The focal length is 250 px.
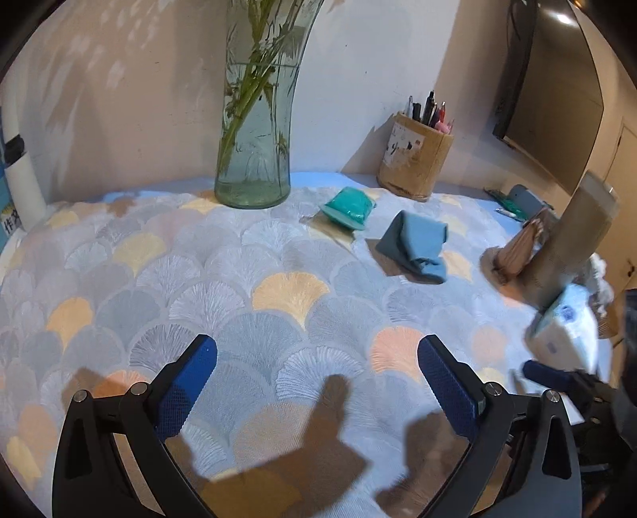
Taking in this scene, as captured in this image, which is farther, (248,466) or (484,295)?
(484,295)

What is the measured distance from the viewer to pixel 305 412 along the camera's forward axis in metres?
0.12

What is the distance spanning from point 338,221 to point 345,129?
0.18m

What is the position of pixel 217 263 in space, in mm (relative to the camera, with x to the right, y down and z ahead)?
(-81, -1, 190)

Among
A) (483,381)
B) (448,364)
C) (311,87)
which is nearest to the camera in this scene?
(448,364)

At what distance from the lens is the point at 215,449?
9.8cm

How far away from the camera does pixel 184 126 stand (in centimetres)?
24.0

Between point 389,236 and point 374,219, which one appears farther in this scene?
point 374,219

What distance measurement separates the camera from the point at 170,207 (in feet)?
0.76

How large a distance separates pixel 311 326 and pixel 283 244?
84 mm

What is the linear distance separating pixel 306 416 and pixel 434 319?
0.443 feet

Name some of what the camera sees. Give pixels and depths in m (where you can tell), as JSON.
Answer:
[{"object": "patterned tablecloth", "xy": [278, 295], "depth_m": 0.181}, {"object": "glass vase", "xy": [254, 131]}]

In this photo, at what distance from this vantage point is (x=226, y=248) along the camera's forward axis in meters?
0.20

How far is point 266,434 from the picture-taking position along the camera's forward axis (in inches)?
4.39

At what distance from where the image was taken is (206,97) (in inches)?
8.83

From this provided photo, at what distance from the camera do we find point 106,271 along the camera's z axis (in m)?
0.16

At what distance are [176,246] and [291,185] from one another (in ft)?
0.56

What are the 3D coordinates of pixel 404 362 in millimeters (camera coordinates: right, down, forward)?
(64, 70, 159)
